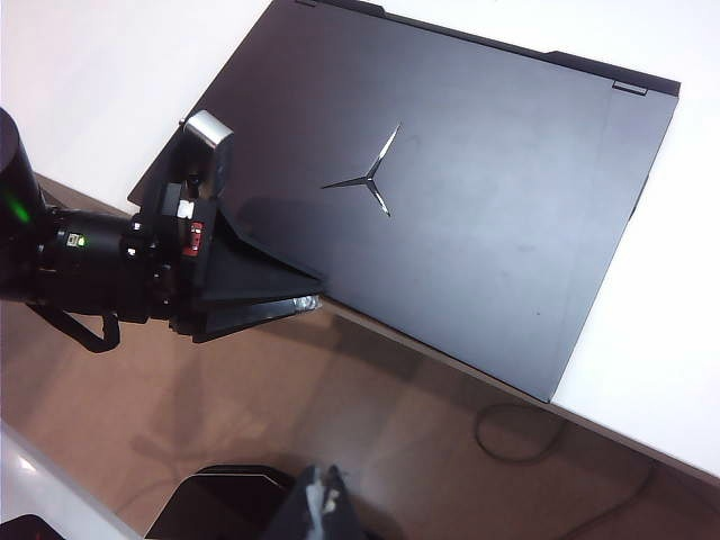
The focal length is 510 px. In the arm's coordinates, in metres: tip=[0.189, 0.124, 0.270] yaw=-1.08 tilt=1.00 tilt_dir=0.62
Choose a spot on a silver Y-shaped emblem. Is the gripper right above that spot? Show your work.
Silver Y-shaped emblem: at (370, 179)
Where the gripper would land: (465, 509)
Offset right in the picture: about -0.037 m
Offset up in the picture: about 0.224 m
Picture right, in the arm's axes = (cos(yaw), sin(yaw)) = (cos(-1.08), sin(-1.08)) = (0.471, -0.882)
Picture up, in the arm's axes = (-sin(yaw), cos(yaw)) = (0.882, 0.471)
Move = offset right * picture right + offset up * picture up = -0.037 * (0.471, -0.882) + 0.224 * (0.882, 0.471) = (0.180, 0.138) m
Goal = tip + move = (0.189, 0.124) + (0.180, 0.138) = (0.369, 0.262) m
Distance to move = sqrt(0.180^2 + 0.138^2) = 0.227 m
Lined up (within 0.02 m)? 0.227 >= 0.02, so no
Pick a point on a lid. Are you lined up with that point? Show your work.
Lid: at (473, 215)
Where the gripper would land: (465, 509)
Offset right in the picture: about 0.038 m
Offset up in the picture: about 0.186 m
Picture right, in the arm's axes = (cos(yaw), sin(yaw)) = (cos(-1.08), sin(-1.08)) = (0.471, -0.882)
Picture up, in the arm's axes = (-sin(yaw), cos(yaw)) = (0.882, 0.471)
Move = offset right * picture right + offset up * picture up = 0.038 * (0.471, -0.882) + 0.186 * (0.882, 0.471) = (0.182, 0.054) m
Goal = tip + move = (0.189, 0.124) + (0.182, 0.054) = (0.371, 0.178) m
Distance to move = sqrt(0.182^2 + 0.054^2) = 0.190 m
Lined up (within 0.02 m)? 0.190 >= 0.02, so no
